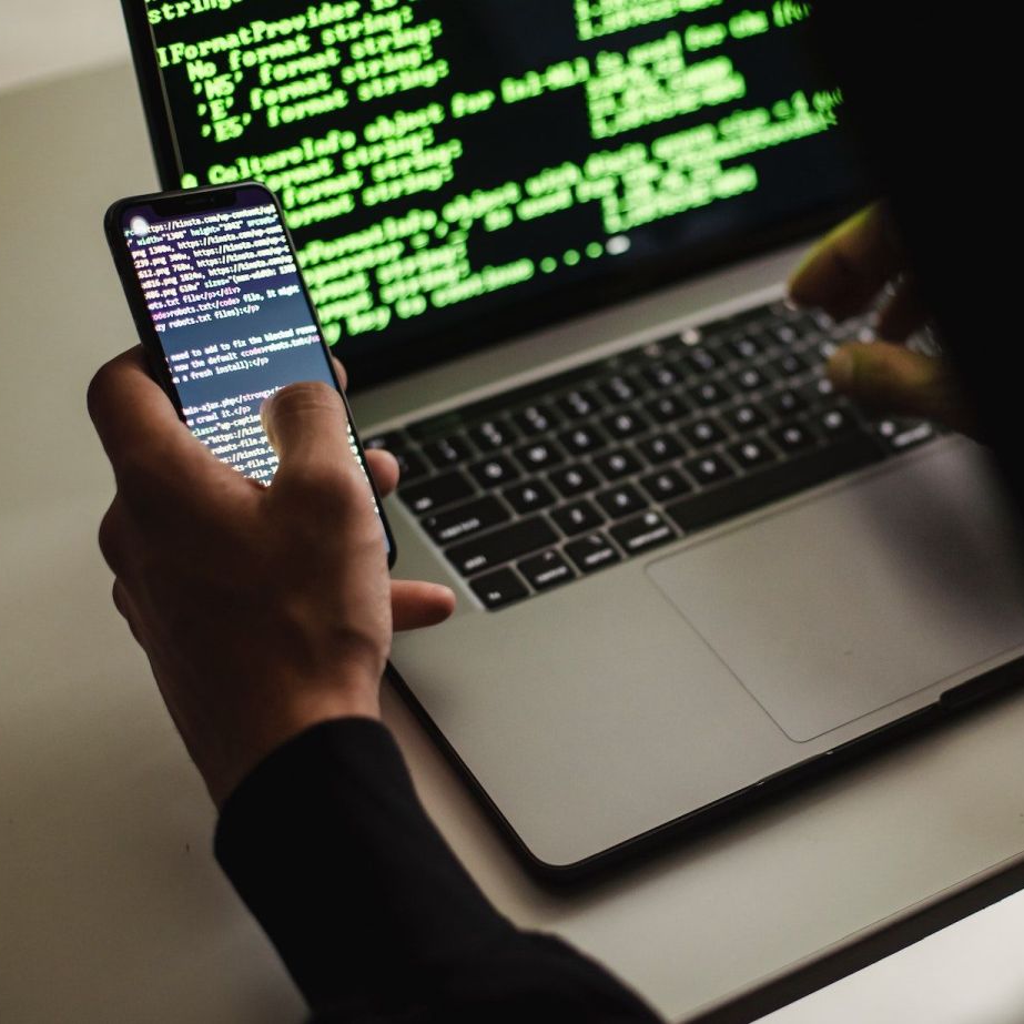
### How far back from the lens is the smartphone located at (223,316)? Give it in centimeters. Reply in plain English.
The distance from the camera to the smartphone located at (223,316) is 66.4 centimeters.

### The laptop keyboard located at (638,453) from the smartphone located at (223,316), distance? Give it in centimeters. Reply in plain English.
Taking depth into account, the laptop keyboard located at (638,453) and the smartphone located at (223,316) are 17.4 centimeters apart.

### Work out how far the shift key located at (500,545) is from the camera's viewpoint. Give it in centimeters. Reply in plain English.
In this image, the depth of the shift key located at (500,545) is roughly 72.2 centimeters.

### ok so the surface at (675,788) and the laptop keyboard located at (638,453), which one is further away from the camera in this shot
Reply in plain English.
As for the surface at (675,788) and the laptop keyboard located at (638,453), the farther away is the laptop keyboard located at (638,453).

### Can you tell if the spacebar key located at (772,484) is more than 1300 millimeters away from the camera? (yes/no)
no

